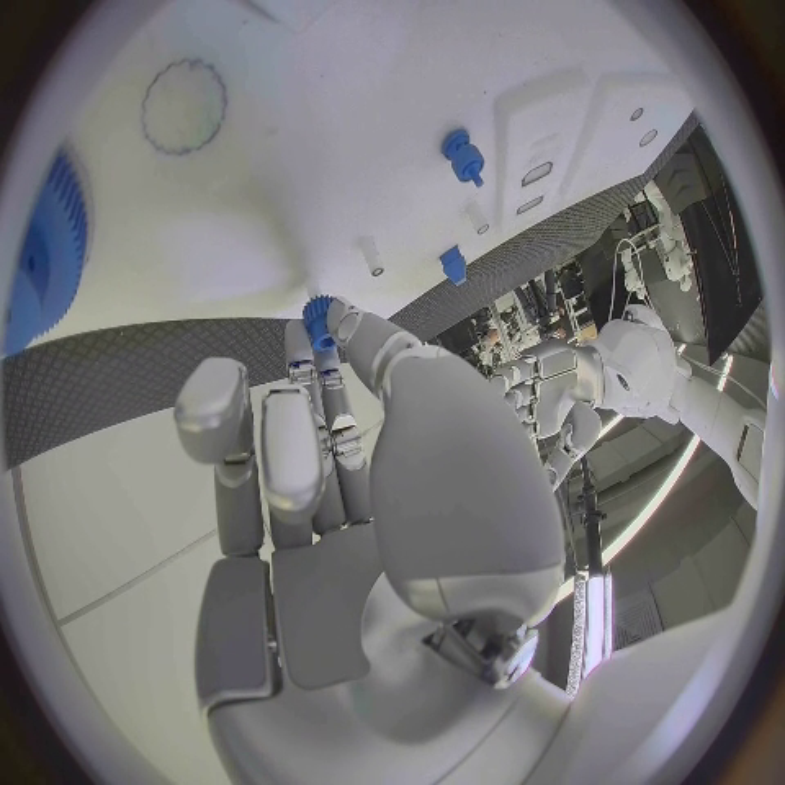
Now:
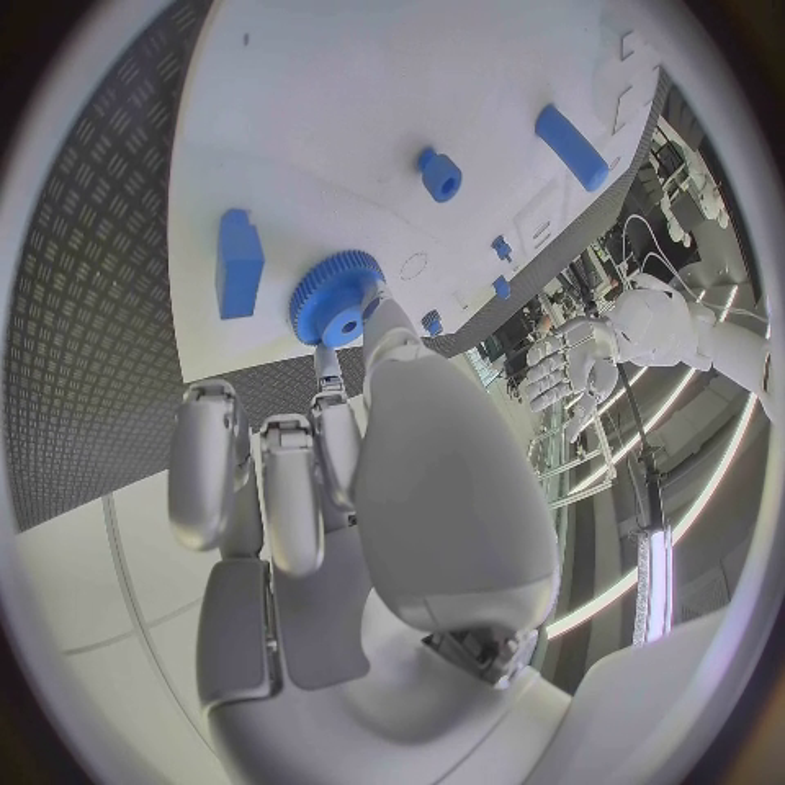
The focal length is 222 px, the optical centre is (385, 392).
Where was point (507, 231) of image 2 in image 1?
[488, 127]
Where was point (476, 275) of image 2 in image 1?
[415, 215]
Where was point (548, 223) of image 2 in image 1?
[551, 174]
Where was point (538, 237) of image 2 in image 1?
[530, 196]
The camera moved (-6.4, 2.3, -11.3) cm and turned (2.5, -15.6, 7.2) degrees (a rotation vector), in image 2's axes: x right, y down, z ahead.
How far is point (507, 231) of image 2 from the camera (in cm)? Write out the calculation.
Same point in image 1: (488, 127)
Lens distortion: too large to triangulate
Depth by eye ≈ 16.9 cm
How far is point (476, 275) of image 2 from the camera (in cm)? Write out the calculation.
Same point in image 1: (415, 215)
Lens distortion: too large to triangulate
Depth by eye ≈ 22.4 cm
